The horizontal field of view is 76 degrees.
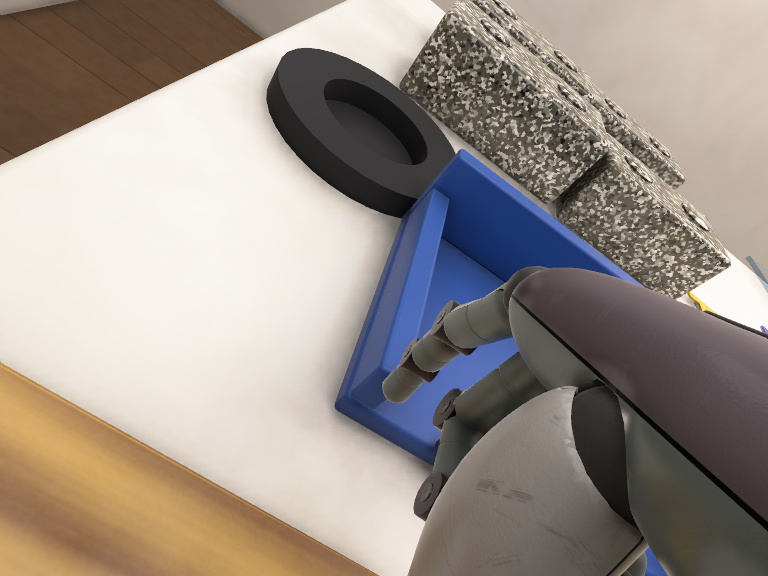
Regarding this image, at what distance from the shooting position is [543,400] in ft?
0.278

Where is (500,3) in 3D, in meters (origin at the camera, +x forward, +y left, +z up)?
(0.755, -0.180, 0.440)

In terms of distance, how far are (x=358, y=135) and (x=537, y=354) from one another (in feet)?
1.416

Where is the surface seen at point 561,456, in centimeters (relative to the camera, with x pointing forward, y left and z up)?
(7.6, -2.8, -2.6)

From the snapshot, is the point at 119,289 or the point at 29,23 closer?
the point at 119,289

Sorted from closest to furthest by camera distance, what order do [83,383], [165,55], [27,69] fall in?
1. [83,383]
2. [27,69]
3. [165,55]

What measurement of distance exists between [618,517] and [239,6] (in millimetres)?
2438

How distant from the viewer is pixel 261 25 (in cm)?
210.0

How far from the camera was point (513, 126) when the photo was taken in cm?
61.6

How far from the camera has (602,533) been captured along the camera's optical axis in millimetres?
73

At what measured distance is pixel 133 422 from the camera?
0.219 m

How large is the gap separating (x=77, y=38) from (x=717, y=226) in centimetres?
252.0

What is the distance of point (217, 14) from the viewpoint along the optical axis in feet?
6.674

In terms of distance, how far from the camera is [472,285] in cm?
41.1

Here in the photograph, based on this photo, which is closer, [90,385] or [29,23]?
[90,385]

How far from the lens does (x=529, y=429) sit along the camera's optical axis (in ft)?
0.266

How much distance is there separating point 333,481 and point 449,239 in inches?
9.40

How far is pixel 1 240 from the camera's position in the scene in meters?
0.235

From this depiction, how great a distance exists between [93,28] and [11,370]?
1.773 metres

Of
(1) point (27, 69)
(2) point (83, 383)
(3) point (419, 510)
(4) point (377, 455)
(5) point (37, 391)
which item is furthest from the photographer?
(1) point (27, 69)

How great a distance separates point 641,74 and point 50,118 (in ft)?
6.466

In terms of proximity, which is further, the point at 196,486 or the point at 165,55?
the point at 165,55

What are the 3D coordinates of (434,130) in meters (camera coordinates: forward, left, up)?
(0.545, -0.056, 0.176)
